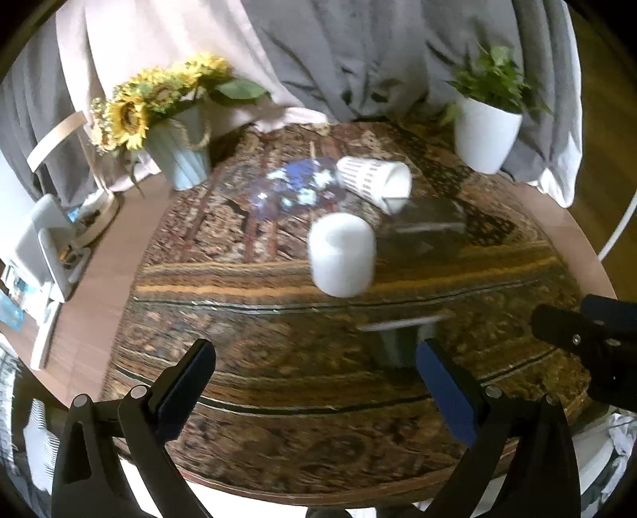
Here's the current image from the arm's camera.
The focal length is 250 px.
<question>At what distance from the camera does the paper cup at pixel 377,180 appear? (in inches) Tell me briefly.</question>
<answer>Estimated at 11.3 inches.</answer>
<question>How about the white cup at pixel 341,242, does it exceed 1.2 inches across? True or false?</question>
<answer>true</answer>
<question>the depth at the white plant pot at pixel 487,130? (in inches) Tell me briefly.</question>
<answer>About 12.1 inches from the camera.</answer>
<question>Which is at less depth: the sunflower vase at pixel 186,168 or the white cup at pixel 341,242? Tell me briefly.</question>
<answer>It's the white cup.</answer>
